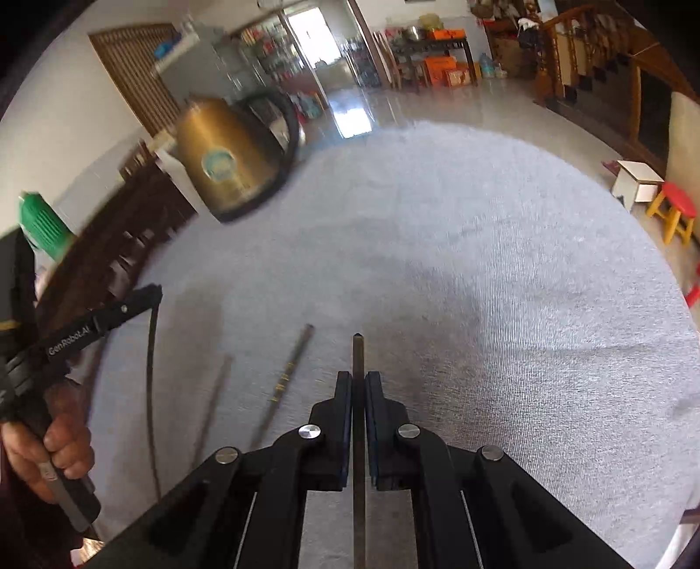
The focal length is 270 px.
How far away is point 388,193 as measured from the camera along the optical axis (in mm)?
310

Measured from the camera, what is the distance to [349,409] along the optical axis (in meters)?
0.096

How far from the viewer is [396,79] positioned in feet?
9.399

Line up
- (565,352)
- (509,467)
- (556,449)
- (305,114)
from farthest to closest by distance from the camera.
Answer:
(305,114)
(565,352)
(556,449)
(509,467)

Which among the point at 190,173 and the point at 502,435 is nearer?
the point at 502,435

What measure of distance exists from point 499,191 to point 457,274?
13.6 cm

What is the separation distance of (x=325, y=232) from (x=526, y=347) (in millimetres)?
242

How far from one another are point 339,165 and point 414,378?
0.369 metres

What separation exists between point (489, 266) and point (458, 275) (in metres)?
0.029

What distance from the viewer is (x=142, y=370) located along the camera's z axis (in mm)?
303

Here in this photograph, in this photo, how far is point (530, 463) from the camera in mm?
118

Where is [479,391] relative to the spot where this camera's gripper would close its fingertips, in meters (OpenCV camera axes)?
(0.081, 0.018, 0.028)

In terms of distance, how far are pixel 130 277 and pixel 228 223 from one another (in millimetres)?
350

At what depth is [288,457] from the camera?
6.8 centimetres

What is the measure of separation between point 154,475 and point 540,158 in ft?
2.078

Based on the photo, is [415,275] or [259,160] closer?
[415,275]

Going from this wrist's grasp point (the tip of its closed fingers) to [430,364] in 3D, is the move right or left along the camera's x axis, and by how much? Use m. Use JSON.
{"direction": "right", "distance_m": 0.052}

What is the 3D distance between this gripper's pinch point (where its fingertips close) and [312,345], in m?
0.102

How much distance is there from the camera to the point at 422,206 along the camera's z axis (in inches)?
10.81

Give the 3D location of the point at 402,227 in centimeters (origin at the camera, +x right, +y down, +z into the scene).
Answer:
(4.9, -8.4, 26.6)

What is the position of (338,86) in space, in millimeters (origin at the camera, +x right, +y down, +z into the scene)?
(-266, -3690, 3319)

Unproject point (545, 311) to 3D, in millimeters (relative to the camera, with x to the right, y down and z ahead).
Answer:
(145, 2, 167)

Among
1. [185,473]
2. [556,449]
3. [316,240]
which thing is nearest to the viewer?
[556,449]

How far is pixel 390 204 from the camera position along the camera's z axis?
11.63 inches

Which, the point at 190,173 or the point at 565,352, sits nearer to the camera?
the point at 565,352

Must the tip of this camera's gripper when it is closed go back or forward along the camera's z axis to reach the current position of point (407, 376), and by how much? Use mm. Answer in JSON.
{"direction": "forward", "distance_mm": 52}

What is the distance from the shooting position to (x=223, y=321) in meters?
0.285
